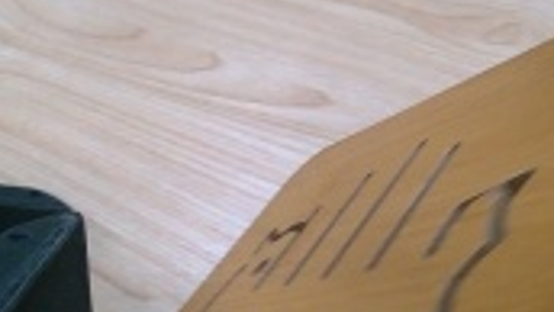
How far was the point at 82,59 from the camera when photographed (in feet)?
0.95

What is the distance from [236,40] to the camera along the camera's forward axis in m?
0.28

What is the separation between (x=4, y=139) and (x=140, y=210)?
0.07m

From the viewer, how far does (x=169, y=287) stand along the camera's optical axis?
205 millimetres

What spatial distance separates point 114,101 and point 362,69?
9.3 centimetres

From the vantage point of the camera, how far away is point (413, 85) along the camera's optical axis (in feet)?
0.81

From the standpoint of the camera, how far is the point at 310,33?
0.28 meters

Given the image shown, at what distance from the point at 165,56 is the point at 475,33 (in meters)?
0.12

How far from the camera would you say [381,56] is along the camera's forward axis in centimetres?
26.1

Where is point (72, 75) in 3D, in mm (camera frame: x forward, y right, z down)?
(283, -81, -31)

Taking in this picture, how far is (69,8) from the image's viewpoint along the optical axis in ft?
1.04

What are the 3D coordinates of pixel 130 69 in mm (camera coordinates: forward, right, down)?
(280, -58, -34)

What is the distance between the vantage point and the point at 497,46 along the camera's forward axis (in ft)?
0.83

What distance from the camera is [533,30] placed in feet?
0.84

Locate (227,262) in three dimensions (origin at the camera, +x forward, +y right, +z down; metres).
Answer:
(0.199, -0.014, 0.031)
